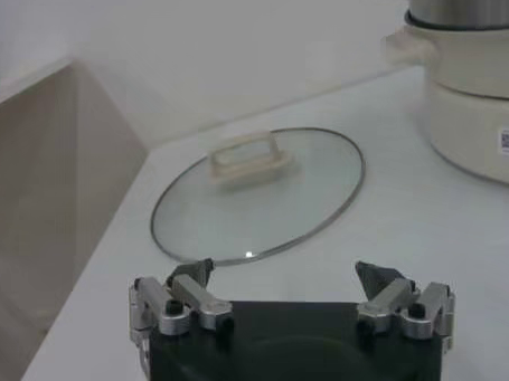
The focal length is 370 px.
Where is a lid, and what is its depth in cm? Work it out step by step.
Location: (248, 202)
Endpoints: (156, 241), (358, 149)
Apparent size = √((358 - 156)² + (241 - 149)²) = 222 px
True size ≈ 27.2 cm
Depth = focal length × true size / apparent size = 370 × 27.2 / 222 = 45.3 cm
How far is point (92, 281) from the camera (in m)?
0.411
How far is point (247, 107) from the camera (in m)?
0.680
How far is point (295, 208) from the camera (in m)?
0.405
